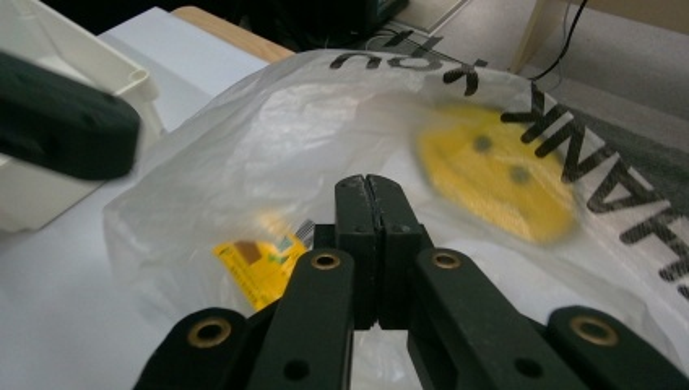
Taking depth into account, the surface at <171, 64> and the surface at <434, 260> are 52.0 cm apart.
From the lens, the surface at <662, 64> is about 143.5 cm away.
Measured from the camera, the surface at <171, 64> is 48.2 cm away.
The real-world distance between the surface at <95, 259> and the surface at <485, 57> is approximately 160.7 cm.
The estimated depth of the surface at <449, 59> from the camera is 149.0 cm.
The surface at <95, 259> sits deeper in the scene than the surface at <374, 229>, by 23.0 cm.
